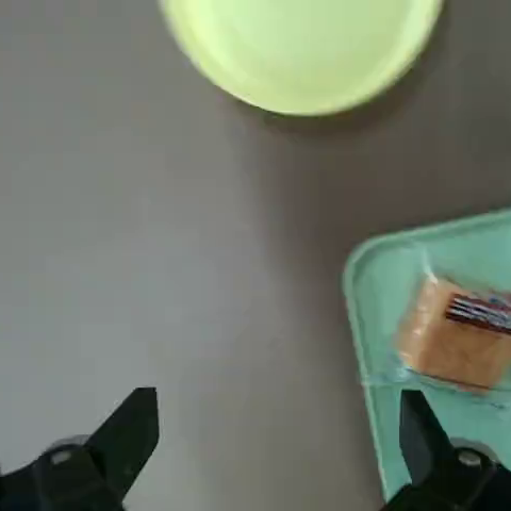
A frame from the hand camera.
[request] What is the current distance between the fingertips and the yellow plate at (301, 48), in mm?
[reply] approx. 243 millimetres
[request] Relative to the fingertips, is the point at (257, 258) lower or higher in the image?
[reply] higher
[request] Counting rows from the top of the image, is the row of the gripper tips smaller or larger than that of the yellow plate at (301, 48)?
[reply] larger
